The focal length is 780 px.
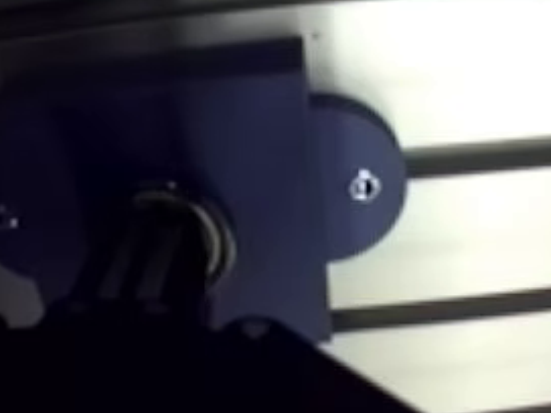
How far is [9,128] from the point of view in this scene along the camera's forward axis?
6.73 inches

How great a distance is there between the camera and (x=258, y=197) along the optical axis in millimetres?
179

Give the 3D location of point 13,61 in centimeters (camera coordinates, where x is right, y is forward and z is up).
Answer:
(-6.8, 19.0, 3.7)

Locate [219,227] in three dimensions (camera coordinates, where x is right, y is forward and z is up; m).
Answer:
(-0.013, 0.179, -0.005)

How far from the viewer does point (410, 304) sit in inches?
9.13

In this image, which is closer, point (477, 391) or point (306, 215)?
point (306, 215)

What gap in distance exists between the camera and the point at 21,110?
17.1 cm

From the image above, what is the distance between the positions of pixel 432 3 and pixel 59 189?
0.326 feet

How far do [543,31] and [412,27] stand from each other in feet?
0.110

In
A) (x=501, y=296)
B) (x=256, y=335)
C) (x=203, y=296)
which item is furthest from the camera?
(x=501, y=296)

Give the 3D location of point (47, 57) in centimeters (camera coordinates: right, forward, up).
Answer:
(-5.8, 18.9, 3.7)

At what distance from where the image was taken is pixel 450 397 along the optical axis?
0.243 meters

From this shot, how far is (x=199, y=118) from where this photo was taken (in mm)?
170

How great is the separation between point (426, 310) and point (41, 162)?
122mm

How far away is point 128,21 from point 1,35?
0.036 m

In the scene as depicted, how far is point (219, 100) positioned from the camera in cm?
16.8

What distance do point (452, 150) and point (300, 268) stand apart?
54 mm

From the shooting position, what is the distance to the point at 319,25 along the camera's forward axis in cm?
18.4

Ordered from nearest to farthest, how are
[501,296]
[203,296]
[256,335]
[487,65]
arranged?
[256,335], [203,296], [487,65], [501,296]

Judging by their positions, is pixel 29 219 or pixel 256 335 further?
pixel 29 219

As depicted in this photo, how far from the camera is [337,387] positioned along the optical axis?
0.114 meters

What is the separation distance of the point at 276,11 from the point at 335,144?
3.5 cm

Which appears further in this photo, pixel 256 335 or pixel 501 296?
pixel 501 296
